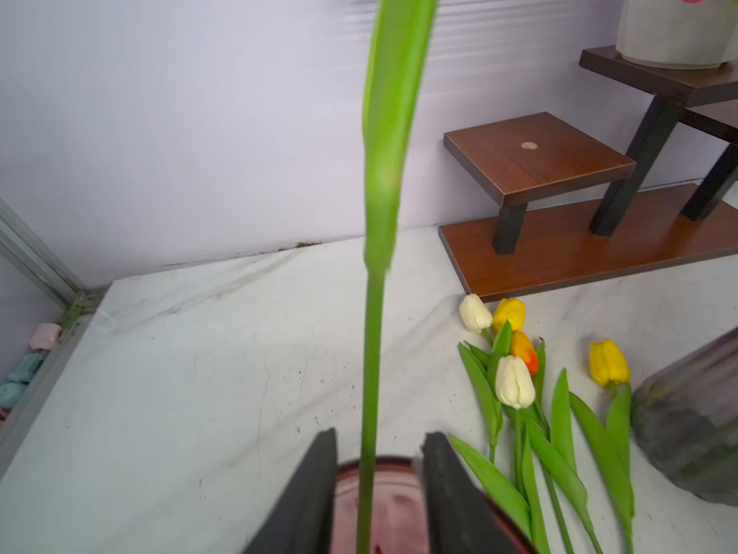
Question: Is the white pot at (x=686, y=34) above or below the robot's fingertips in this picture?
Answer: In the picture, the white pot at (x=686, y=34) is above the robot's fingertips.

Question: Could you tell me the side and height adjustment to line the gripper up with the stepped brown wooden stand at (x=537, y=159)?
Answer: Go 169 mm to the right and 39 mm up.

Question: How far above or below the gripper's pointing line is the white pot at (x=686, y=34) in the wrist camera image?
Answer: Move 141 mm up.

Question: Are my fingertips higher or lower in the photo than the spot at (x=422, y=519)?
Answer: The fingertips are higher in the photo.

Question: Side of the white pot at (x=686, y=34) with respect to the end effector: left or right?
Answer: Right, I think.

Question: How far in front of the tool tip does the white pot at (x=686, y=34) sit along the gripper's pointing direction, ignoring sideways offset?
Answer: About 276 mm, forward only.

